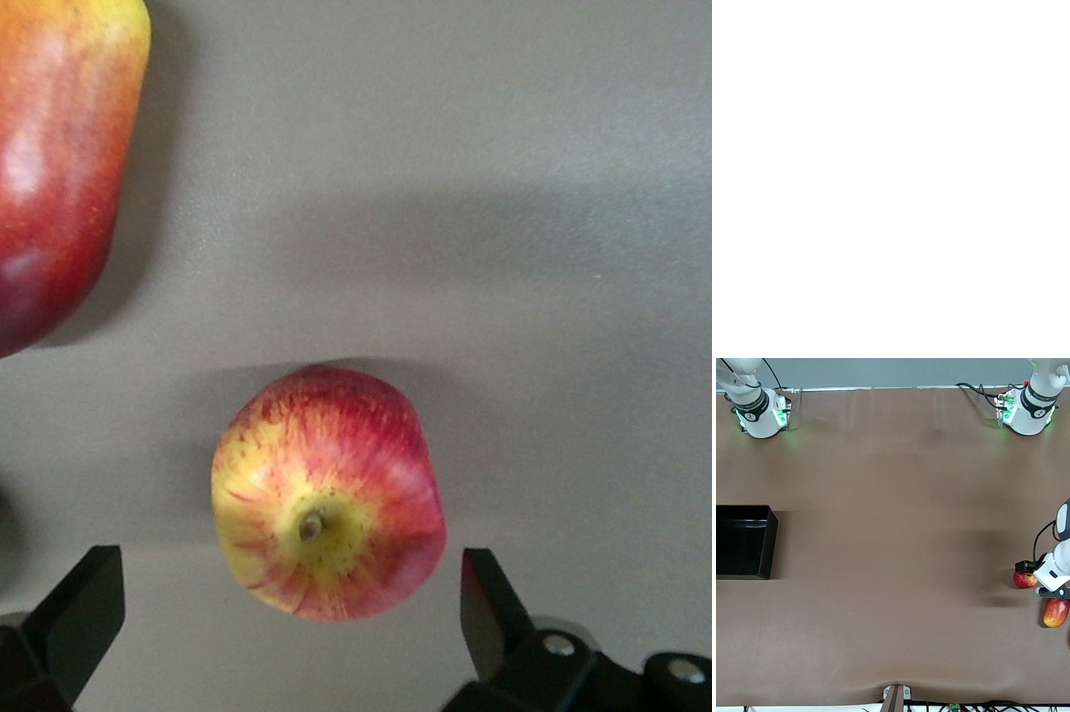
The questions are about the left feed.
Vertical misalignment, gripper frame, to the apple at [327, 495]: how much and which way? -> 29 mm up
Tell me which way, left or right, the TCP should go for the apple at [327, 495]. -> Right
